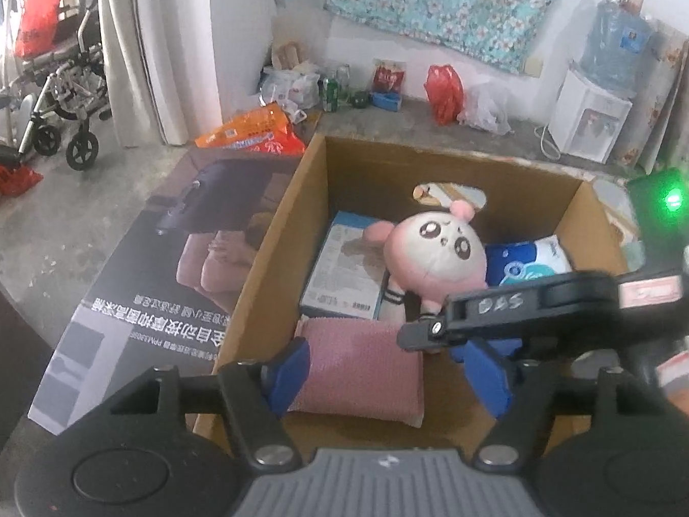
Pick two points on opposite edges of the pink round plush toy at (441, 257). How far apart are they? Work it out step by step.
True size: about 8.7 cm
Edge pixels: (389, 271), (482, 247)
Size in pixels = sqrt((482 - 389)^2 + (271 - 247)^2) = 96 px
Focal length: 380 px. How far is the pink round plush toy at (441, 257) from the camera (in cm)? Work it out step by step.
Depth = focal length * true size / size in pixels = 380 * 8.7 / 96 = 34.4 cm
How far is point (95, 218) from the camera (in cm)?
106.5
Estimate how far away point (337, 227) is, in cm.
40.5
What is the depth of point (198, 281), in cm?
43.2
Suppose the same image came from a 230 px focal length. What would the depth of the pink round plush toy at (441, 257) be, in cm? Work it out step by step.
Depth = focal length * true size / size in pixels = 230 * 8.7 / 96 = 20.8 cm
